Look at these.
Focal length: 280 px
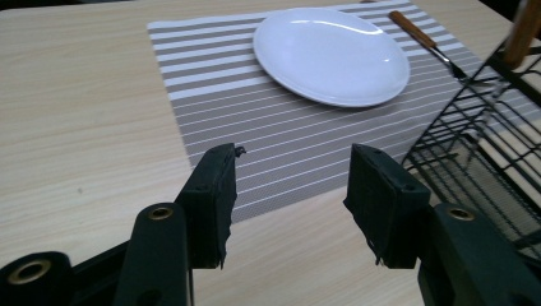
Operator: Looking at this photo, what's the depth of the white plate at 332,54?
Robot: Roughly 14.6 inches
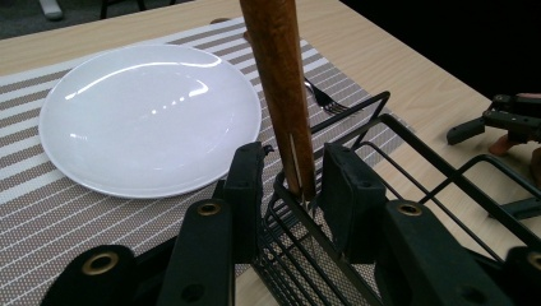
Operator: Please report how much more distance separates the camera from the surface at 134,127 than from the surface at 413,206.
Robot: Roughly 7.9 inches
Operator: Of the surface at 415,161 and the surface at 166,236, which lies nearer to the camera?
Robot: The surface at 166,236
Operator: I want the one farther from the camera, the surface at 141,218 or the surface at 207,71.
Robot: The surface at 207,71
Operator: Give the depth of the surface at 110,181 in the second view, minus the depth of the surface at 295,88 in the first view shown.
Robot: -3.2 inches
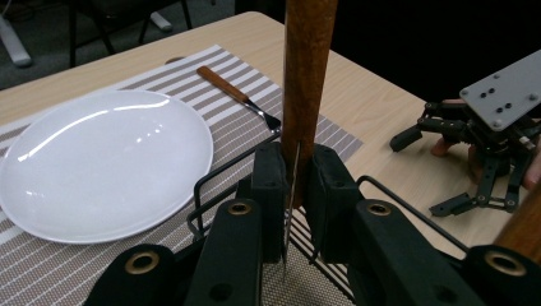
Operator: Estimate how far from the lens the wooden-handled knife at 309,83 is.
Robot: Roughly 3.0 inches
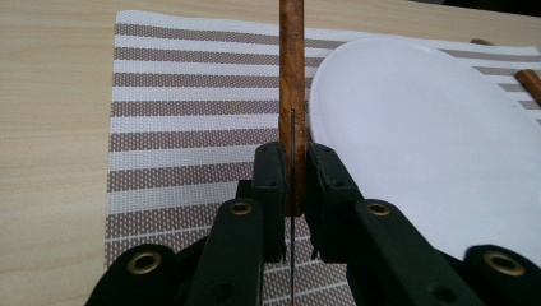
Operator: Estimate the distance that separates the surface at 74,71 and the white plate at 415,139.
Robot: Roughly 9.0 inches
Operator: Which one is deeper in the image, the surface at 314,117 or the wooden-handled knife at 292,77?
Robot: The surface at 314,117
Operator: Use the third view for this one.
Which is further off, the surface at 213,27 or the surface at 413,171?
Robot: The surface at 213,27
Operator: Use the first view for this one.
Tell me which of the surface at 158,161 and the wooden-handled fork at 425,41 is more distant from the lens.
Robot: The wooden-handled fork at 425,41
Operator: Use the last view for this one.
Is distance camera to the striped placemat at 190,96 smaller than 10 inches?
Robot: Yes
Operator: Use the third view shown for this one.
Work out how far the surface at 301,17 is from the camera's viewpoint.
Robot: Roughly 2.5 inches
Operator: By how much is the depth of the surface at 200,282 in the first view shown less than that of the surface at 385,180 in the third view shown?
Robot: 5.2 inches
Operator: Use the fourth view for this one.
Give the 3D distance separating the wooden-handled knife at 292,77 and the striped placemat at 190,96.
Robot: Roughly 3.7 inches
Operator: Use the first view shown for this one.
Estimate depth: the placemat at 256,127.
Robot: Roughly 11.3 inches
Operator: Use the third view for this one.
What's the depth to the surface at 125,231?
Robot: Roughly 9.4 inches
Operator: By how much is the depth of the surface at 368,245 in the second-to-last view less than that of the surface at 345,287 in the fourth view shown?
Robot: 2.9 inches
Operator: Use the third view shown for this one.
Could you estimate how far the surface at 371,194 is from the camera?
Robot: Roughly 12.4 inches
